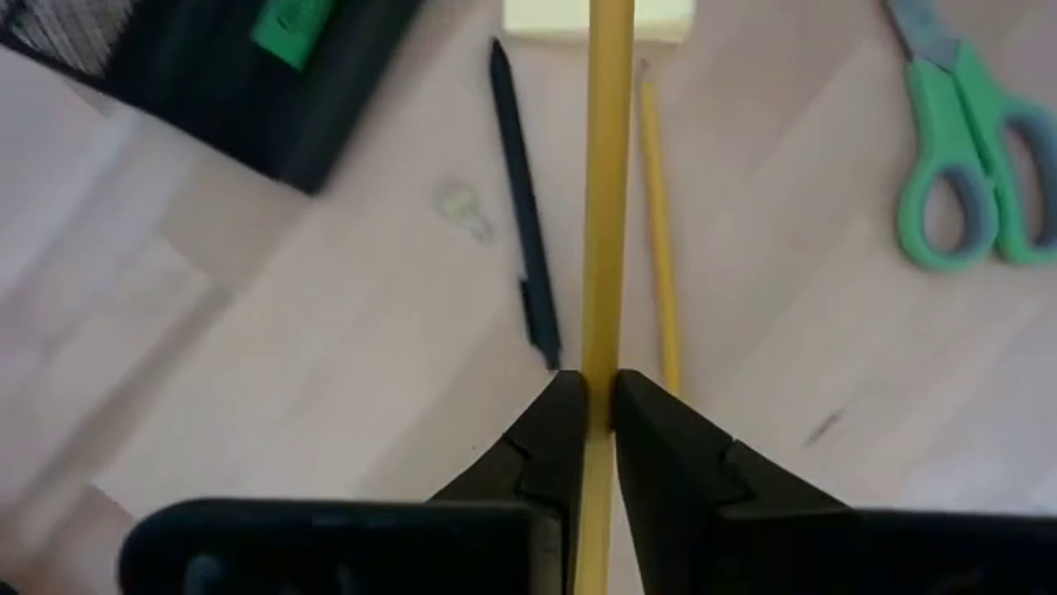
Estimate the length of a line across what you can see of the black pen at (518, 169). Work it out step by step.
True span ≈ 14.0 cm
Endpoints: (499, 41), (548, 368)
Apparent span = √((548 - 499)² + (368 - 41)²) = 331 px
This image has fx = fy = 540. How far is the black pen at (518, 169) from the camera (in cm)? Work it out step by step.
Distance = focal length · true span / apparent span = 540 · 14.0 / 331 = 22.8 cm
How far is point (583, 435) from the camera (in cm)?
7.7
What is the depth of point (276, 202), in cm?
23.1
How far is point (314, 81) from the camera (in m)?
0.221
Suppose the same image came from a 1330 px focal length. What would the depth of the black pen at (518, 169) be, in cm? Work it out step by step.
Distance = focal length · true span / apparent span = 1330 · 14.0 / 331 = 56.3 cm
